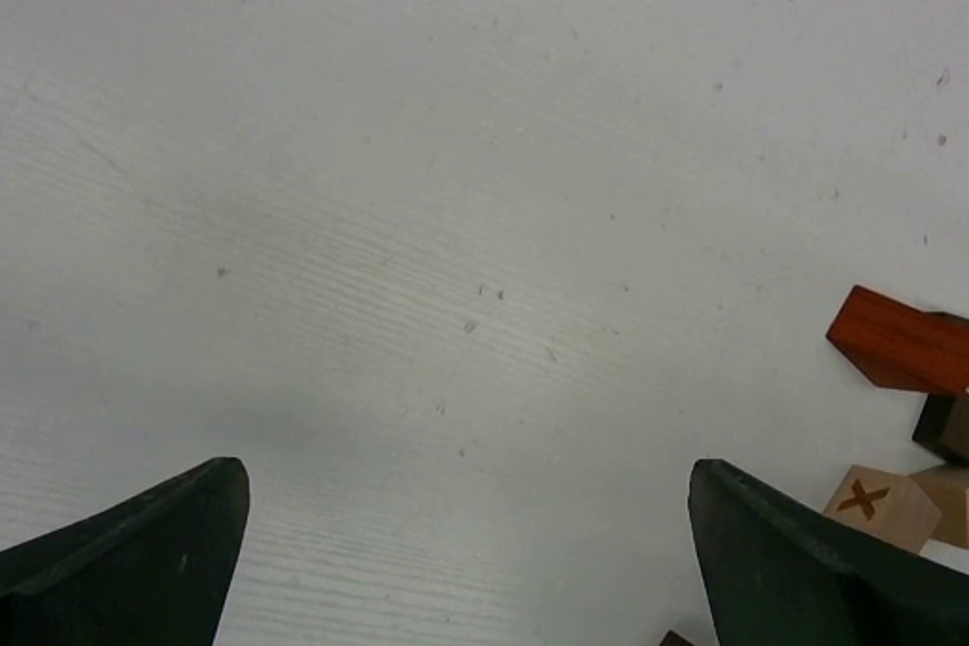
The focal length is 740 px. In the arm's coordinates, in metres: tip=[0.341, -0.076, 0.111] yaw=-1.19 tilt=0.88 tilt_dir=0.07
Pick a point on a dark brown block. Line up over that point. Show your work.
Dark brown block: pixel (966, 431)
Spot straight below the gripper: (355, 454)
Gap right in the image ≈ 0.288 m
Gap up in the image ≈ 0.003 m
Image right, in the arm's axes = (cos(yaw), sin(yaw)) = (cos(-1.19), sin(-1.19)) = (0.372, -0.928)
Image up, in the arm's axes = (-sin(yaw), cos(yaw)) = (0.928, 0.372)
Move = gap right × image right + gap up × image up = 0.288 × (0.372, -0.928) + 0.003 × (0.928, 0.372) = (0.110, -0.266) m
New position = tip + move = (0.341, -0.076) + (0.110, -0.266) = (0.451, -0.342) m
Distance to move = √(0.110² + (-0.266)²) = 0.288 m
Lined up before moving (within 0.02 m)? 0.288 ≥ 0.02, so no
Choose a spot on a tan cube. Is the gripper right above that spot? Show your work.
Tan cube: pixel (881, 505)
Spot straight below the gripper: (355, 454)
Gap right in the image ≈ 0.223 m
Gap up in the image ≈ -0.027 m
Image right, in the arm's axes = (cos(yaw), sin(yaw)) = (cos(-1.19), sin(-1.19)) = (0.372, -0.928)
Image up, in the arm's axes = (-sin(yaw), cos(yaw)) = (0.928, 0.372)
Move = gap right × image right + gap up × image up = 0.223 × (0.372, -0.928) + (-0.027) × (0.928, 0.372) = (0.058, -0.217) m
New position = tip + move = (0.341, -0.076) + (0.058, -0.217) = (0.399, -0.293) m
Distance to move = √(0.058² + (-0.217)²) = 0.225 m
Lined up (within 0.02 m)? 0.225 ≥ 0.02, so no
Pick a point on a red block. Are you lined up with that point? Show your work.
Red block: pixel (901, 346)
Spot straight below the gripper: (355, 454)
Gap right in the image ≈ 0.231 m
Gap up in the image ≈ 0.042 m
Image right, in the arm's axes = (cos(yaw), sin(yaw)) = (cos(-1.19), sin(-1.19)) = (0.372, -0.928)
Image up, in the arm's axes = (-sin(yaw), cos(yaw)) = (0.928, 0.372)
Move = gap right × image right + gap up × image up = 0.231 × (0.372, -0.928) + 0.042 × (0.928, 0.372) = (0.125, -0.199) m
New position = tip + move = (0.341, -0.076) + (0.125, -0.199) = (0.466, -0.275) m
Distance to move = √(0.125² + (-0.199)²) = 0.235 m
Lined up (within 0.02 m)? 0.235 ≥ 0.02, so no
